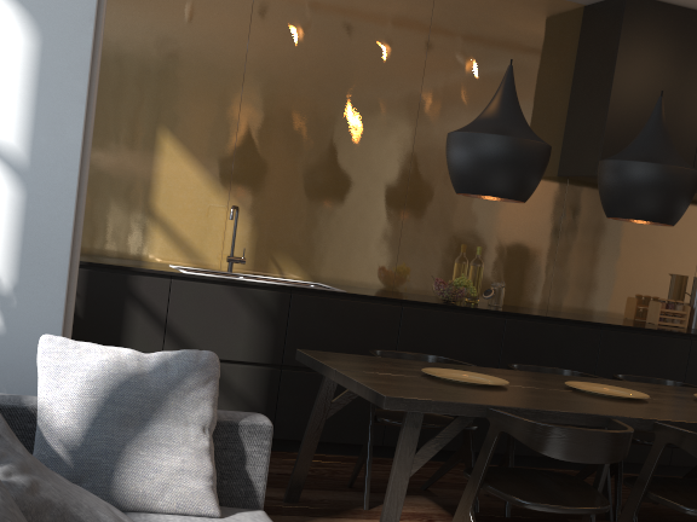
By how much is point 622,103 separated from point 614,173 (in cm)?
216

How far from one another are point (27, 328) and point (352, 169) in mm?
3490

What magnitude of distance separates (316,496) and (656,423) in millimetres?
1633

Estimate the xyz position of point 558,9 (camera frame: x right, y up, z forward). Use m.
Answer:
(1.29, 1.54, 6.73)

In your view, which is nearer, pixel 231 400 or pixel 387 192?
pixel 231 400

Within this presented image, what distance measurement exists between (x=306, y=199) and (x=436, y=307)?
1.04 meters

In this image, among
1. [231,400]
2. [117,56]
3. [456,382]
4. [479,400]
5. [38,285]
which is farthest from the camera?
[117,56]

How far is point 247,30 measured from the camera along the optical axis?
6128 mm

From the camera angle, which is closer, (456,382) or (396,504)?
(396,504)

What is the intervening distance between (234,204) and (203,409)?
3472 millimetres

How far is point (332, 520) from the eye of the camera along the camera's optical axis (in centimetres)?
442

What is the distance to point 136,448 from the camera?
263 centimetres

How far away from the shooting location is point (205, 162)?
20.0ft

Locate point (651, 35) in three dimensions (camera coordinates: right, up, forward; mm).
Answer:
(1774, 1312, 6412)

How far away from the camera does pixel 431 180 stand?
655 cm

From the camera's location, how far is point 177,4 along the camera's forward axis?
5997 millimetres

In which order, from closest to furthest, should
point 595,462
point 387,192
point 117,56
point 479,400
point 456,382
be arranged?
point 595,462 → point 479,400 → point 456,382 → point 117,56 → point 387,192

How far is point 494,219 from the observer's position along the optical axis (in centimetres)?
670

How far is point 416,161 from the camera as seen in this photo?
6.51 m

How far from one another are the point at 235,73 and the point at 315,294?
1390 millimetres

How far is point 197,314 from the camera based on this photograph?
5.43 m

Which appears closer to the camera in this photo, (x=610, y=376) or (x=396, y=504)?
(x=396, y=504)

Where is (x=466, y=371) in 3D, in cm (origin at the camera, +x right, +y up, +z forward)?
(50, -46, 446)
